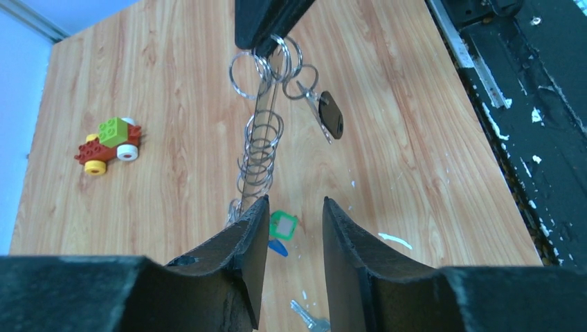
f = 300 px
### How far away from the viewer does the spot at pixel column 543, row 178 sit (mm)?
266

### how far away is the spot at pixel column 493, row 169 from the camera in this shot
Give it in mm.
282

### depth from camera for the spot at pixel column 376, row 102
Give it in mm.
345

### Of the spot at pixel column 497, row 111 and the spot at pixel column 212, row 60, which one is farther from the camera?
spot at pixel column 212, row 60

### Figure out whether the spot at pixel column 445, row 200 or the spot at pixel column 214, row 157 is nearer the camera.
spot at pixel column 445, row 200

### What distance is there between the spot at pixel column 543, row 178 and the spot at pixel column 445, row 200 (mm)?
84

